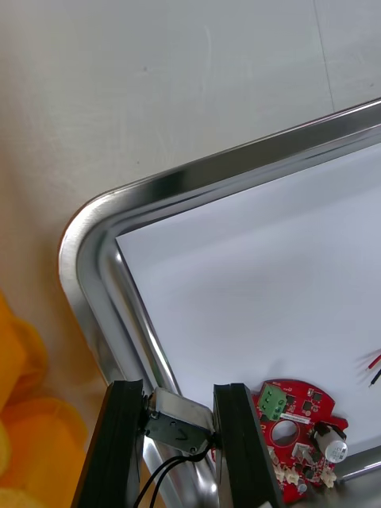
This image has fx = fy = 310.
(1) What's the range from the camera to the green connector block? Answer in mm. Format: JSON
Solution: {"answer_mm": 195}
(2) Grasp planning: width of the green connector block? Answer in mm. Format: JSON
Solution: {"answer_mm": 15}
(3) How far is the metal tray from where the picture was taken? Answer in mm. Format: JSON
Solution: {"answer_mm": 166}
